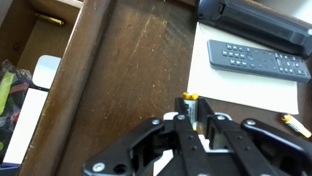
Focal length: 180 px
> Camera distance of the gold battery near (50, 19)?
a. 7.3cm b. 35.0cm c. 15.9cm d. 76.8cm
b. 35.0cm
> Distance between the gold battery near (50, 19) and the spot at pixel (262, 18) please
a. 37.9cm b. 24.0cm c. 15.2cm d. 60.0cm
a. 37.9cm
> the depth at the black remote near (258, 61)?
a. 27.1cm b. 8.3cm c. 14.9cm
a. 27.1cm
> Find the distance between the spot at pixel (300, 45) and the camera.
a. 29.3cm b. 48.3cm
a. 29.3cm
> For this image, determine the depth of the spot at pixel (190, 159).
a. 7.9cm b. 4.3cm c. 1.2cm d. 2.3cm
a. 7.9cm
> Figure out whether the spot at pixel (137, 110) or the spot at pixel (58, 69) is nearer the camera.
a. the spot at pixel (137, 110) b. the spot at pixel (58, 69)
b. the spot at pixel (58, 69)
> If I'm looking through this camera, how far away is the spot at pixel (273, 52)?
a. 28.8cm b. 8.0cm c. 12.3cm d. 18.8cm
a. 28.8cm
